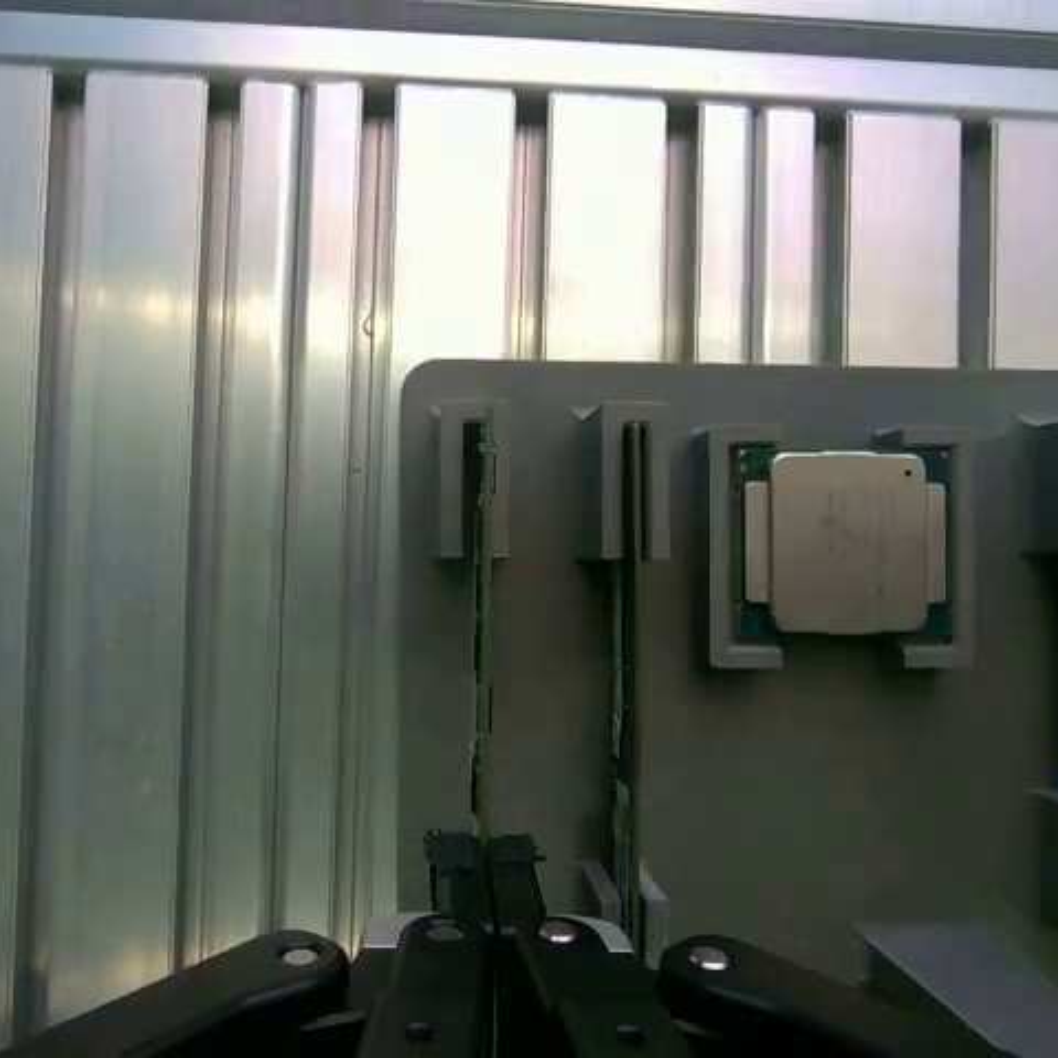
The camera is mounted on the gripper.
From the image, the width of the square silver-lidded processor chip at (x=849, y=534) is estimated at 4 cm.
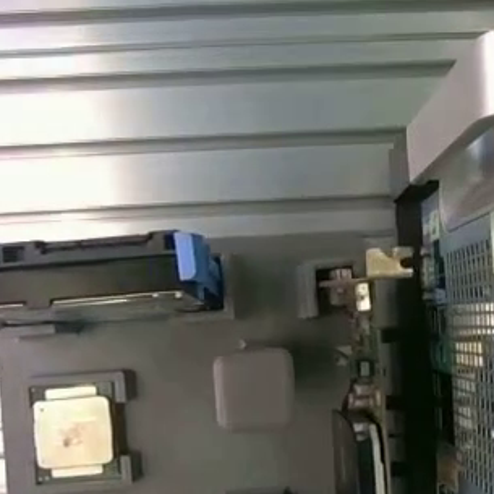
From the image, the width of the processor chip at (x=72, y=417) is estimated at 4 cm.
